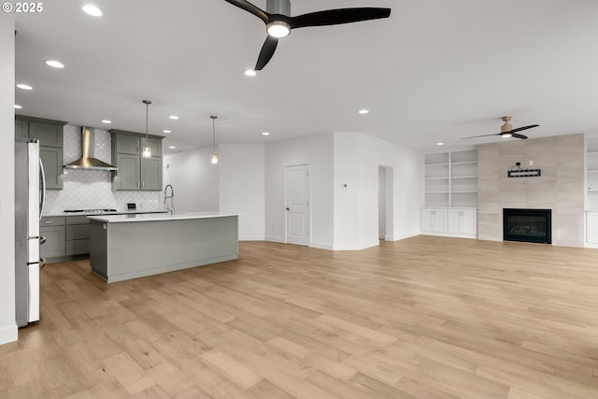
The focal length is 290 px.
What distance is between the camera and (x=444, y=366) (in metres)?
2.10

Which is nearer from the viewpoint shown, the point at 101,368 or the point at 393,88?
the point at 101,368

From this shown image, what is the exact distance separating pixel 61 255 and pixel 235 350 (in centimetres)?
512

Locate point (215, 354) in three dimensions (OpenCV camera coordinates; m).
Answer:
(-0.65, 1.21, 2.27)

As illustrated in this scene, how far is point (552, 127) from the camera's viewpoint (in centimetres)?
644

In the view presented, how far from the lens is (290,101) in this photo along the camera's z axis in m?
4.67

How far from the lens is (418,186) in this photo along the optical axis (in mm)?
9664

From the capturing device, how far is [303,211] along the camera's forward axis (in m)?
7.44

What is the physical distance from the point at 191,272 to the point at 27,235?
2.32 m

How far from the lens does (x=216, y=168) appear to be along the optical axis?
836cm

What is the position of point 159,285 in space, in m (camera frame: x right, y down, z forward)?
(-1.96, 1.21, 4.07)

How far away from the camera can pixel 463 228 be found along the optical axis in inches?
347

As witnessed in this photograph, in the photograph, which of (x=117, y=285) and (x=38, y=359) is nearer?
(x=38, y=359)

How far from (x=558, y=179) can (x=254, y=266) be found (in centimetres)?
797

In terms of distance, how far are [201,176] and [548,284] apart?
8.34 meters

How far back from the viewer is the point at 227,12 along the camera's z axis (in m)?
2.42

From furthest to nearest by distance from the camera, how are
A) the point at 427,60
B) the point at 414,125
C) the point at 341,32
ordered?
1. the point at 414,125
2. the point at 427,60
3. the point at 341,32

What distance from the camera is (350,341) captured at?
2473mm

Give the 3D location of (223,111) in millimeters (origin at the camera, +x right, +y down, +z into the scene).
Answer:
(-1354, -1581, 5215)

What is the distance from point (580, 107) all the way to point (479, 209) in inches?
158

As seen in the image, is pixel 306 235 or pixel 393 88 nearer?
pixel 393 88

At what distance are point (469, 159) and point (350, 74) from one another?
288 inches

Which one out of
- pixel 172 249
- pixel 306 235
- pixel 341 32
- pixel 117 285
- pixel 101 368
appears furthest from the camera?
pixel 306 235
